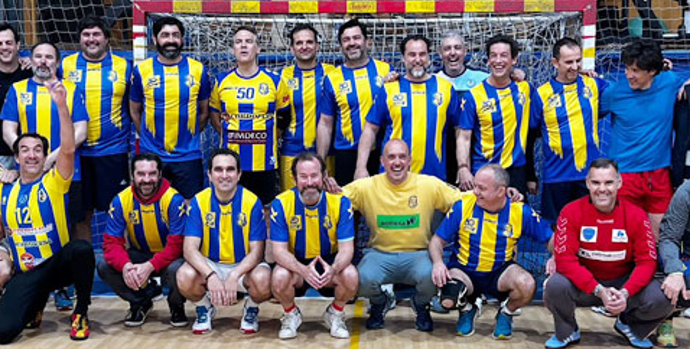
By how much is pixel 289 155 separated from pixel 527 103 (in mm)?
1801

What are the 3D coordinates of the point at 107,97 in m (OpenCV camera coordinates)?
(-1.72, -0.56, 6.10)

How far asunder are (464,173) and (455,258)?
647 mm

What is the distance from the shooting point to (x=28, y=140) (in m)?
5.35

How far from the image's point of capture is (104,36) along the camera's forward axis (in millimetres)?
6140

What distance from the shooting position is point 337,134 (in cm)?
621

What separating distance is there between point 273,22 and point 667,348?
14.6ft

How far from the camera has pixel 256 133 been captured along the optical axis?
6079 millimetres

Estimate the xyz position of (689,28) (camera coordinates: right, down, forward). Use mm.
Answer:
(3791, -1613, 9298)

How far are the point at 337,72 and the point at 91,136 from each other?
1.85 m

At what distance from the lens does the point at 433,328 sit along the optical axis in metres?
5.57

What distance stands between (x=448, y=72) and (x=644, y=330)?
224 centimetres

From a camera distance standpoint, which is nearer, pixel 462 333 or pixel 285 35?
pixel 462 333

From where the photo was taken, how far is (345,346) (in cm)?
511

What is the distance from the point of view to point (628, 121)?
5.77 m

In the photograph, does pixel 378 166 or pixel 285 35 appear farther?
pixel 285 35

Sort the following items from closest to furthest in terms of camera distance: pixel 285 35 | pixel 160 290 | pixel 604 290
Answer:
pixel 604 290 → pixel 160 290 → pixel 285 35

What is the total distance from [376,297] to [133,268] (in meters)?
1.57

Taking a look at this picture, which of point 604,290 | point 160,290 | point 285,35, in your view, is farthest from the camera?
point 285,35

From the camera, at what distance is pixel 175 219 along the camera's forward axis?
5.51 meters

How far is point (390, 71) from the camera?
20.0 ft

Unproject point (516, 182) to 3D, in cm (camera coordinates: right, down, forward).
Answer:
(123, 6, 607)
